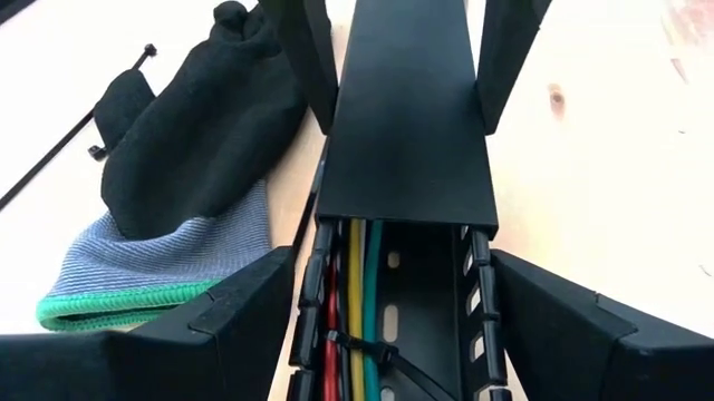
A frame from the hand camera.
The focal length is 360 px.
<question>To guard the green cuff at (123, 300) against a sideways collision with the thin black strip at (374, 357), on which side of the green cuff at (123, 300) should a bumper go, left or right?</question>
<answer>right</answer>
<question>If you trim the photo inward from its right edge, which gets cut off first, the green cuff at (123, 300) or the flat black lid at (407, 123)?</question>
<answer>the flat black lid</answer>
